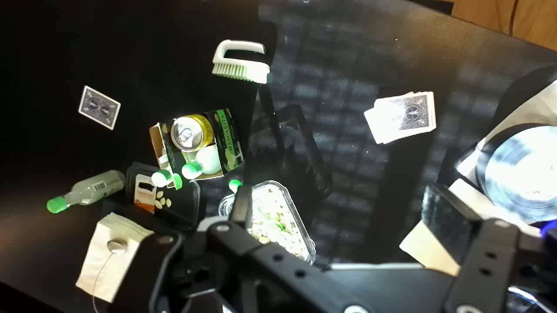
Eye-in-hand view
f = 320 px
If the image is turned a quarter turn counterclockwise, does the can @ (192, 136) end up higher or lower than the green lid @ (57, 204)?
higher
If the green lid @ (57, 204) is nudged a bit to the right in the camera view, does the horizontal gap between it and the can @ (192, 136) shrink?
yes
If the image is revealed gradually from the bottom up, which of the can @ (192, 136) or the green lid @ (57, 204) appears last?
the can
